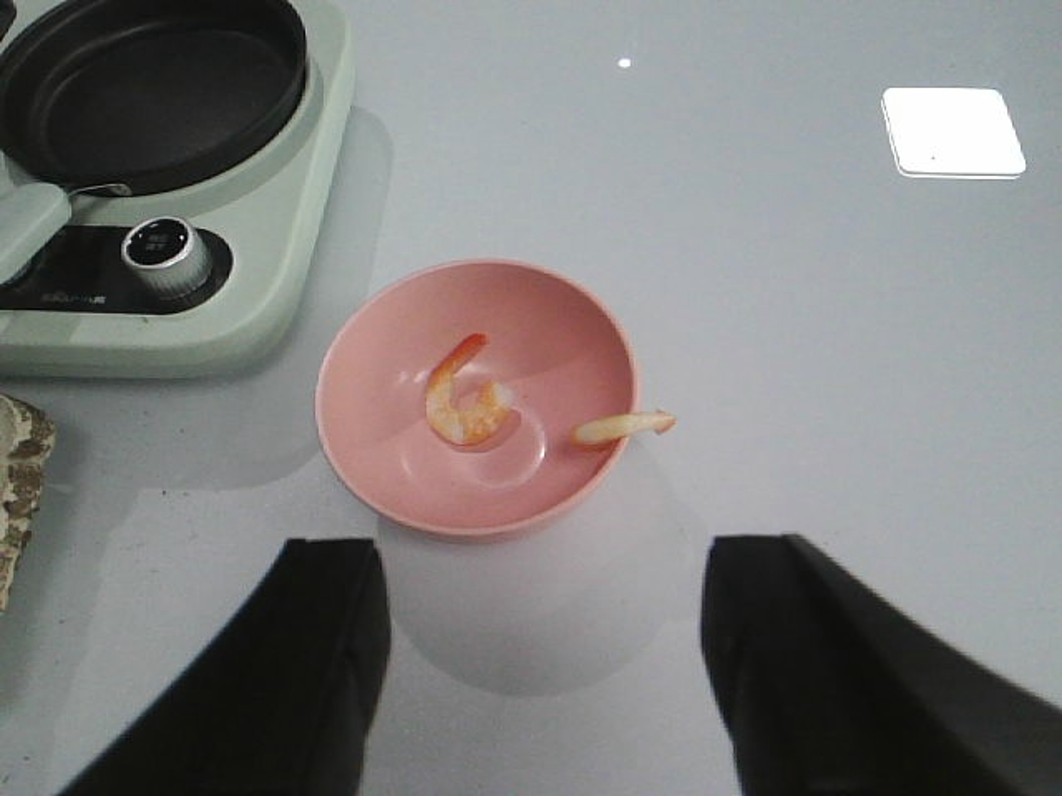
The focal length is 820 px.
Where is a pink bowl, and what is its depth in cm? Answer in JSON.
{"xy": [558, 349], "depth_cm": 38.9}
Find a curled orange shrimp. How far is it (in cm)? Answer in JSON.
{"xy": [462, 427], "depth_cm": 38.6}
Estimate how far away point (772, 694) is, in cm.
8.7
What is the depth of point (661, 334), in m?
0.422
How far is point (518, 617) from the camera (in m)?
0.351
